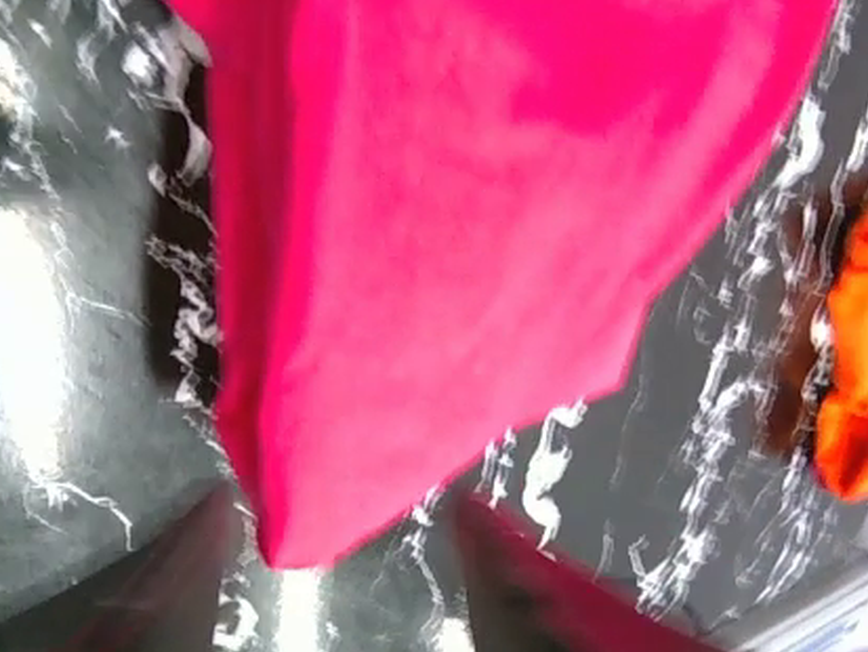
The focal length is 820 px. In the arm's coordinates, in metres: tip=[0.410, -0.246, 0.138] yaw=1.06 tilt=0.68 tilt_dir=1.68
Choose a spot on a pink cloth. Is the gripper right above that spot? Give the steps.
Pink cloth: at (492, 106)
Spot straight below the gripper: (115, 293)
Offset right in the picture ≈ 0.082 m
Offset up in the picture ≈ 0.055 m
Picture right, in the arm's axes = (cos(yaw), sin(yaw)) = (cos(1.06), sin(1.06)) = (0.489, 0.872)
Picture up, in the arm's axes = (-sin(yaw), cos(yaw)) = (-0.872, 0.489)
Move = offset right × picture right + offset up × picture up = 0.082 × (0.489, 0.872) + 0.055 × (-0.872, 0.489) = (-0.008, 0.098) m
Target = tip + move = (0.410, -0.246) + (-0.008, 0.098) = (0.402, -0.148) m
Distance to move = √((-0.008)² + 0.098²) = 0.098 m
Lined up (within 0.02 m)? 0.098 ≥ 0.02, so no
